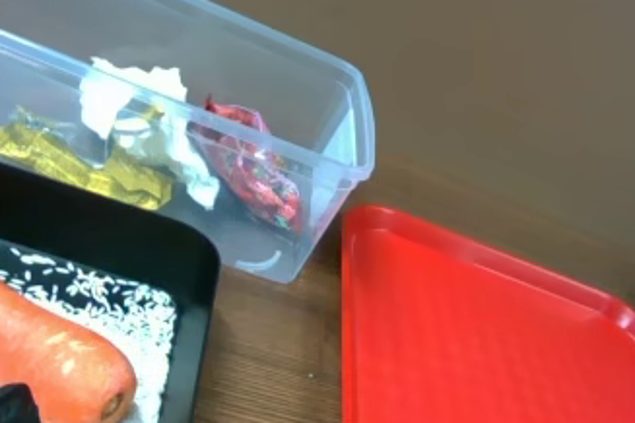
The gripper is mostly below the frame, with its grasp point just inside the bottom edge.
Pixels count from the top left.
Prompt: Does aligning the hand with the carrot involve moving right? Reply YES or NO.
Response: NO

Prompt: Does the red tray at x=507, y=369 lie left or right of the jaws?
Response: Right

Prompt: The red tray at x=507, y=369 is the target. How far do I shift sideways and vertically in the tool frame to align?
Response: Right: 10.6 cm; down: 22.1 cm

